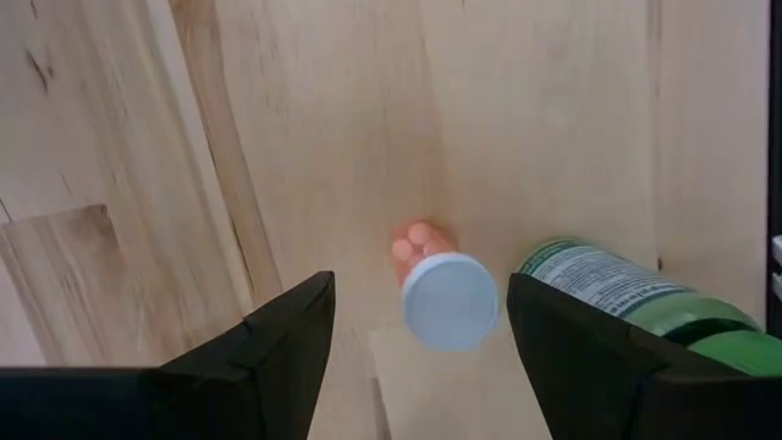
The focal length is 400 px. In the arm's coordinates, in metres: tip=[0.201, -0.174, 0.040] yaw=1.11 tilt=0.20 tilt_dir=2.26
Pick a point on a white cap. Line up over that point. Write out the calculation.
White cap: at (446, 301)
Spot straight below the gripper: (425, 282)
Offset right in the image ~ 0.006 m
Offset up in the image ~ -0.006 m
Image right, in the arm's axes = (cos(yaw), sin(yaw)) = (cos(1.11), sin(1.11)) = (0.445, 0.896)
Image up, in the arm's axes = (-sin(yaw), cos(yaw)) = (-0.896, 0.445)
Move = offset right * image right + offset up * image up = 0.006 * (0.445, 0.896) + (-0.006) * (-0.896, 0.445) = (0.008, 0.003) m
Target = tip + move = (0.201, -0.174) + (0.008, 0.003) = (0.209, -0.171) m
Length of the move = sqrt(0.008**2 + 0.003**2) = 0.009 m
Lined up before moving (within 0.02 m)? 0.009 < 0.02, so yes
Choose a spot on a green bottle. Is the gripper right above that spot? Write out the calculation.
Green bottle: at (617, 293)
Spot straight below the gripper: (425, 282)
Offset right in the image ~ 0.063 m
Offset up in the image ~ -0.006 m
Image right, in the arm's axes = (cos(yaw), sin(yaw)) = (cos(1.11), sin(1.11)) = (0.445, 0.896)
Image up, in the arm's axes = (-sin(yaw), cos(yaw)) = (-0.896, 0.445)
Move = offset right * image right + offset up * image up = 0.063 * (0.445, 0.896) + (-0.006) * (-0.896, 0.445) = (0.033, 0.054) m
Target = tip + move = (0.201, -0.174) + (0.033, 0.054) = (0.234, -0.120) m
Length of the move = sqrt(0.033**2 + 0.054**2) = 0.063 m
Lined up (within 0.02 m)? 0.063 >= 0.02, so no
